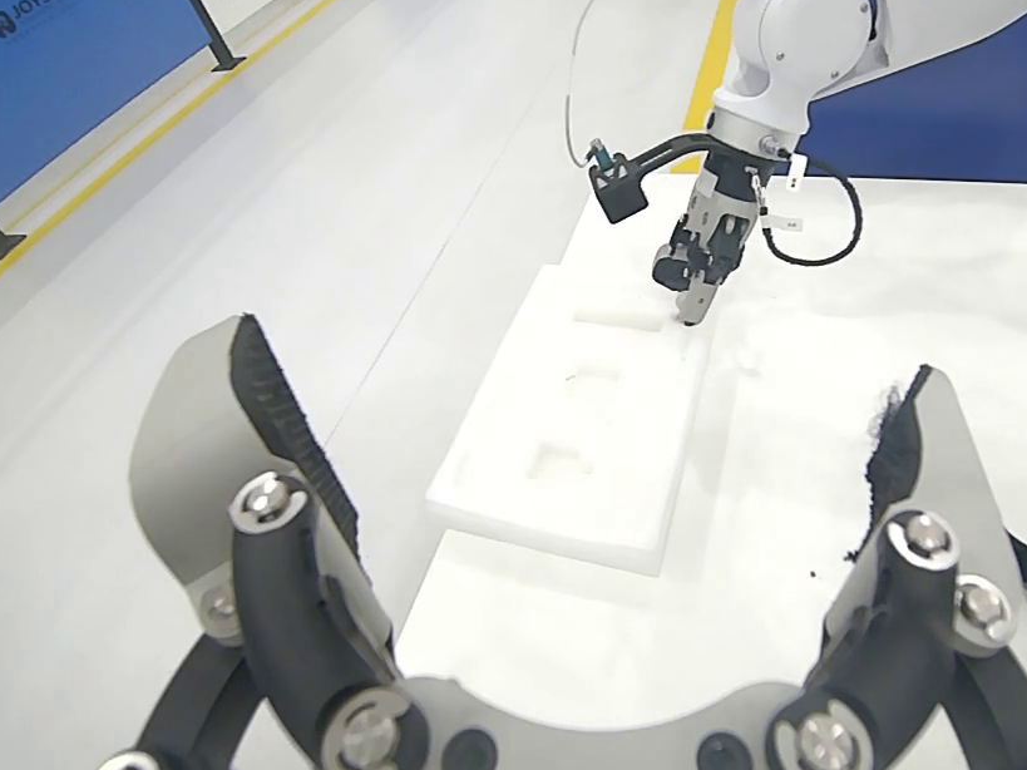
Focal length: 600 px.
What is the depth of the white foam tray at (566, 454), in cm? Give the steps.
Physical size: about 20.0 cm
Edges: (479, 389), (686, 436)
Size in pixels = sqrt((686 - 479)^2 + (436 - 389)^2) = 212 px
Depth = focal length * physical size / size in pixels = 600 * 20.0 / 212 = 56.6 cm
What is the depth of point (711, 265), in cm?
51.1
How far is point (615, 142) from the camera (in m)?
2.03
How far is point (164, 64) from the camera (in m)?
2.74
